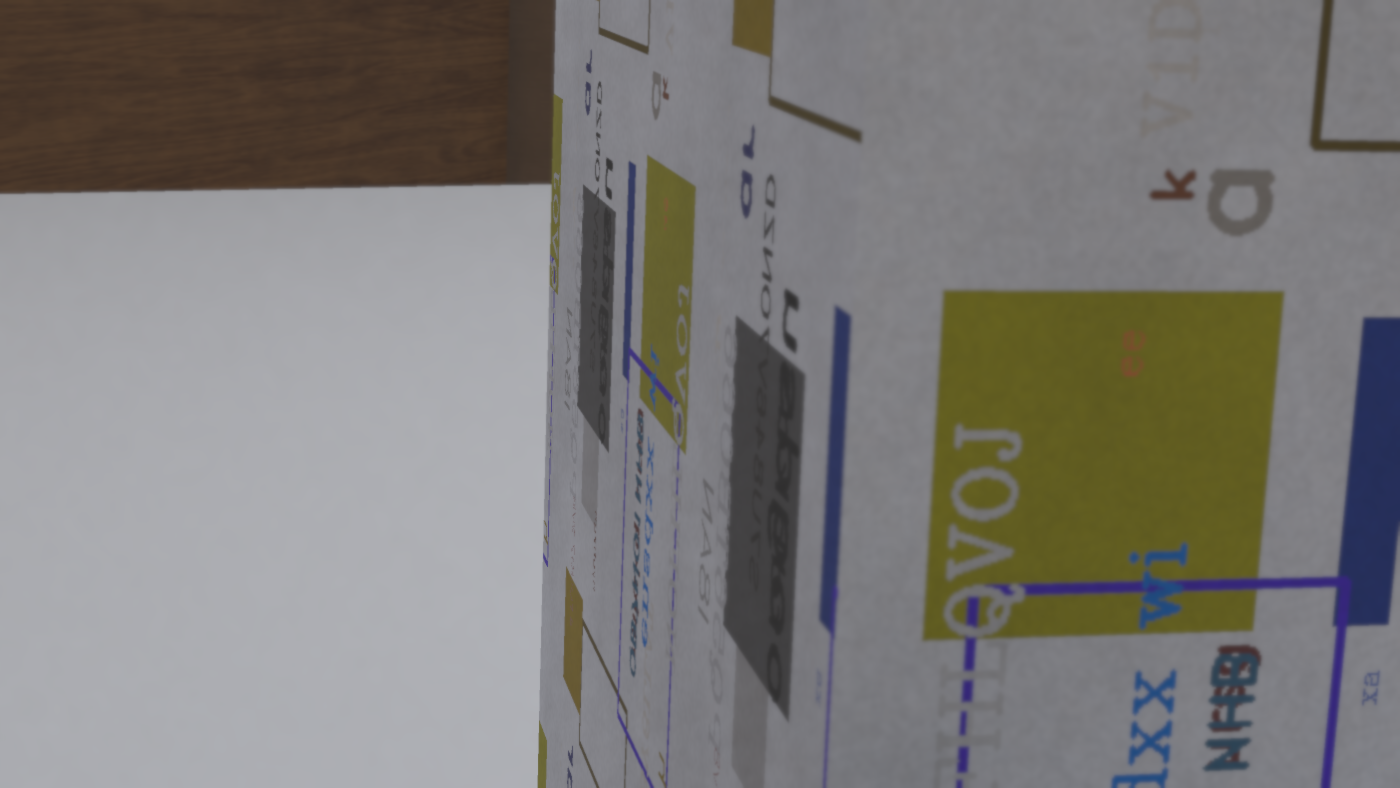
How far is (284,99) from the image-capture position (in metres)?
3.505

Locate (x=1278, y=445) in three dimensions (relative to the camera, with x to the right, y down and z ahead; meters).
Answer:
(0.048, 0.004, 0.189)

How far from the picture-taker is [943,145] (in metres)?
0.178

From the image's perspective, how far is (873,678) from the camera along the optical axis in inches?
7.34

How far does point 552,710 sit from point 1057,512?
174 millimetres

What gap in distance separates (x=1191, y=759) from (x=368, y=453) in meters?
0.535

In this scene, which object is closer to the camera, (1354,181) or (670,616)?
(1354,181)

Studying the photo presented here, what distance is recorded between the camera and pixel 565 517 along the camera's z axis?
1.095 ft

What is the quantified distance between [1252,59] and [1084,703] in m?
0.054

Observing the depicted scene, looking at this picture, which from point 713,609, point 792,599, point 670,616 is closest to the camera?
point 792,599

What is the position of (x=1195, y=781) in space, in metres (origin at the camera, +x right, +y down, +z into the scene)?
(0.042, 0.033, 0.194)

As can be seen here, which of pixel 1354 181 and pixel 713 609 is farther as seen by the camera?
pixel 713 609

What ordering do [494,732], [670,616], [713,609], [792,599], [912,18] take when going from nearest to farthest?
[912,18] → [792,599] → [713,609] → [670,616] → [494,732]

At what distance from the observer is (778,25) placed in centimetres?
20.3

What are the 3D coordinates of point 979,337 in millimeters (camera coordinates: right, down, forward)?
(22, -4, 182)

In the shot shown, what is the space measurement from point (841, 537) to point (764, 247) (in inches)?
1.42

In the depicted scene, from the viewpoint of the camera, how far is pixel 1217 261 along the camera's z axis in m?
0.185

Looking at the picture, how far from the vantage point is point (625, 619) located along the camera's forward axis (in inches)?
11.17

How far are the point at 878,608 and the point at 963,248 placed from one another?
30 millimetres

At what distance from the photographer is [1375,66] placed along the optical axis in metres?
0.184

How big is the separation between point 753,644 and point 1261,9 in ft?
0.244

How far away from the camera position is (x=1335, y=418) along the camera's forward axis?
0.190 m
